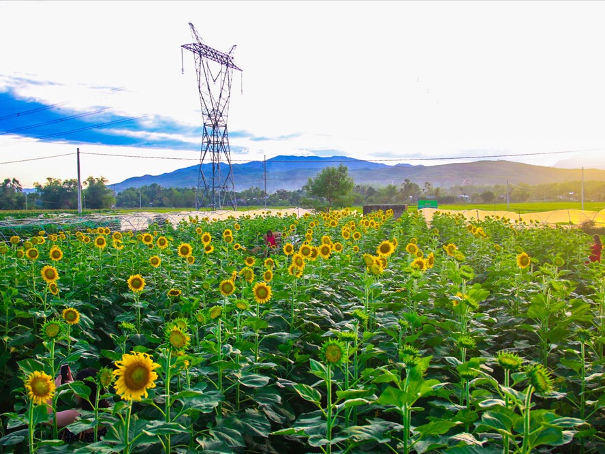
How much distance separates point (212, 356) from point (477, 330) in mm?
1582

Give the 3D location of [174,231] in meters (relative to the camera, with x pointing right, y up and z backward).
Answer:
(-2.93, -0.10, -9.82)

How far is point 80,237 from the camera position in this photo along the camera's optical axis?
685 cm

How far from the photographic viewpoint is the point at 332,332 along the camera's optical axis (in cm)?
230

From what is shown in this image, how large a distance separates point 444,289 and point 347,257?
1.37 meters

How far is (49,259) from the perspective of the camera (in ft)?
17.4

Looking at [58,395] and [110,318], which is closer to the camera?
[58,395]

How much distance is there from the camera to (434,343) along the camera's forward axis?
283 centimetres

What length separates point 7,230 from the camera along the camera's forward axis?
1608cm

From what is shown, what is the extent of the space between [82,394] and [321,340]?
5.78 ft

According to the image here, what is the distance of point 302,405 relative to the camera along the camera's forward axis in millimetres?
2902

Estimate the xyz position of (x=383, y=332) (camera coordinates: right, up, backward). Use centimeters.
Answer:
(54, -71, -289)

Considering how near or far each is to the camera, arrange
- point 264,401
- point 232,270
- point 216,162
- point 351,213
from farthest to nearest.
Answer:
point 216,162, point 351,213, point 232,270, point 264,401

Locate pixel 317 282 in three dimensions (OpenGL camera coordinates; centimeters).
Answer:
(14, -51, -397)

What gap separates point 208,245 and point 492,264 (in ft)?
11.3

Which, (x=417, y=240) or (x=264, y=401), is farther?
(x=417, y=240)

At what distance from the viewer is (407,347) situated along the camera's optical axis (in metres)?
1.94

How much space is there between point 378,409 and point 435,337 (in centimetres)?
61

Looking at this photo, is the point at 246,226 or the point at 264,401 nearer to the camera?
the point at 264,401

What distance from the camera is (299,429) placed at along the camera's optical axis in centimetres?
170

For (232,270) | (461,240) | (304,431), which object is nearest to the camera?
(304,431)

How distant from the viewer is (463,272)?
3119 millimetres

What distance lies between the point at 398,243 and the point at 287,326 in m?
3.55
